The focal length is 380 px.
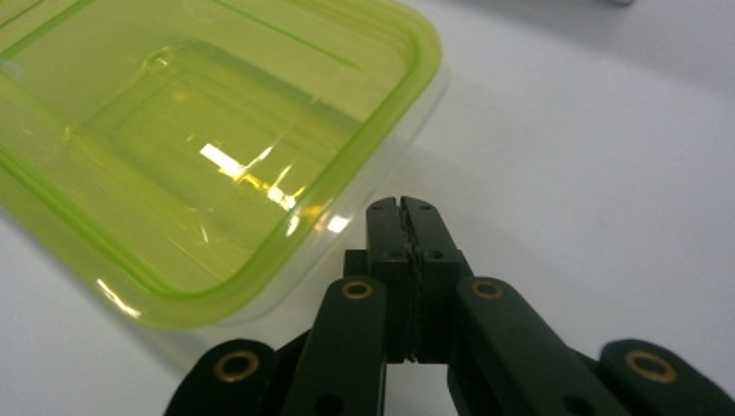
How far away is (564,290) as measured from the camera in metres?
0.13

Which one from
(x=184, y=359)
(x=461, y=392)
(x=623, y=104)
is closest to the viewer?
(x=461, y=392)

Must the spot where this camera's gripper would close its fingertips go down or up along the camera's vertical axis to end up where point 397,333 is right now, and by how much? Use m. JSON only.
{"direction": "down", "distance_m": 0.020}

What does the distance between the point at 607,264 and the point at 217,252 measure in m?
0.14

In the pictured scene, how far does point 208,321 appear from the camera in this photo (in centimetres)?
11.1

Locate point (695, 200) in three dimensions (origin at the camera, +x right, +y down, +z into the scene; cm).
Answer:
(12.2, -0.3, 13.9)

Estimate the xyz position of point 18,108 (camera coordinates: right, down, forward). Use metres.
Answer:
(-0.163, -0.046, 0.175)

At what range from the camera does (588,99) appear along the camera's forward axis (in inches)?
6.35

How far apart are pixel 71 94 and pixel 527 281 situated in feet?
0.71

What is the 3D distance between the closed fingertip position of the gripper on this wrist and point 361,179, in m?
0.04

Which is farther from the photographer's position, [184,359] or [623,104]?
[623,104]

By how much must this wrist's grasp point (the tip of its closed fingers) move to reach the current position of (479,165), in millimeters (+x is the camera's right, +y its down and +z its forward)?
(36, -23, 37)

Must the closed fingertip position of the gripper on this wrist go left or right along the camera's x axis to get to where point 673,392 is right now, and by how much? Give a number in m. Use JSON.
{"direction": "right", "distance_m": 0.031}

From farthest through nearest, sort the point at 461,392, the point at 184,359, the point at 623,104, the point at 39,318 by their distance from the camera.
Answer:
1. the point at 623,104
2. the point at 39,318
3. the point at 184,359
4. the point at 461,392

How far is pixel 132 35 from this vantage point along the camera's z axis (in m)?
0.19

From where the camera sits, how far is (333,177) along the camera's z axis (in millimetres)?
139

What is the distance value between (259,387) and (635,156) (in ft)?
0.53

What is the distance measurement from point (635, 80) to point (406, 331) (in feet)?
0.53

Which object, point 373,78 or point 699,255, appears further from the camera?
point 373,78

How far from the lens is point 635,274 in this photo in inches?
5.02

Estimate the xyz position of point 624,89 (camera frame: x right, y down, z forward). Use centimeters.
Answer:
(11.3, -5.2, 16.3)

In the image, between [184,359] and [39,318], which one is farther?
[39,318]

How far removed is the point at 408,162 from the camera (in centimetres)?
15.0

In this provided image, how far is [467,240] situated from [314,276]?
5.6 cm

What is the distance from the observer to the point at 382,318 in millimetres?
64

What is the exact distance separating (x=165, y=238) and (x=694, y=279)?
18.3cm

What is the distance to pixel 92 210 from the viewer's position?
145 millimetres
